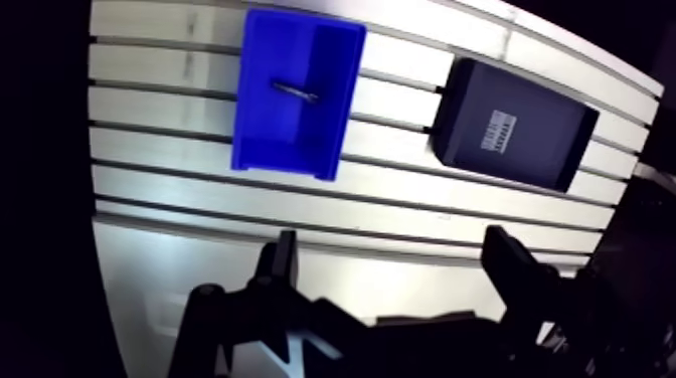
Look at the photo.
[request] The tabletop at (x=402, y=196) is how far from the camera, in cm? No need to be exact.
[reply] 47
[request] Is the surface at (x=544, y=226) further away from the camera than the surface at (x=517, y=132)?
[reply] Yep
[request] What's the length of the vector from the black tray at (x=548, y=151) to the blue bin at (x=285, y=161), in cm? No need to be exact.
[reply] 35
[request] Camera-to-black tray at (x=548, y=151) range, in cm? No need to be exact.
[reply] 45
